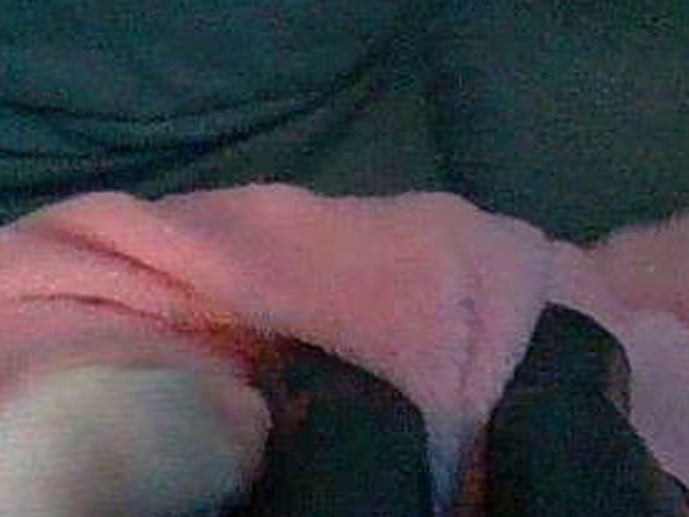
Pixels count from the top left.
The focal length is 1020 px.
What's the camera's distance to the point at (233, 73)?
57.9 centimetres
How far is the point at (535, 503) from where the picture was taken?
6.6 centimetres
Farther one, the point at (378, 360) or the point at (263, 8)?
the point at (263, 8)
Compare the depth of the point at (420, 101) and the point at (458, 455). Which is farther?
the point at (420, 101)
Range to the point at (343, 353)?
8.3 centimetres
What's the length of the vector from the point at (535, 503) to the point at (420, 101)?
63.0 centimetres
